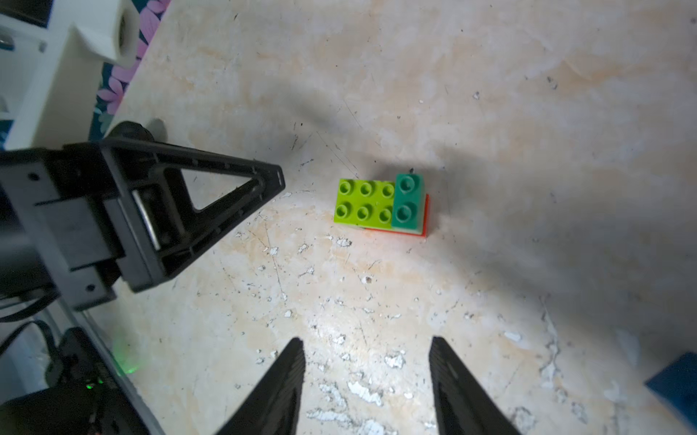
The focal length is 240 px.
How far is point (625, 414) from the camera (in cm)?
14.7
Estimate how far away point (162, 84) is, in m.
0.359
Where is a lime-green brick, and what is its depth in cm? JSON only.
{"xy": [361, 204], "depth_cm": 16.6}
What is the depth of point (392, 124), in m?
0.227
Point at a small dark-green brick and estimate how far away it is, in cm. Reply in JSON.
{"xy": [406, 201], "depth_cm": 14.4}
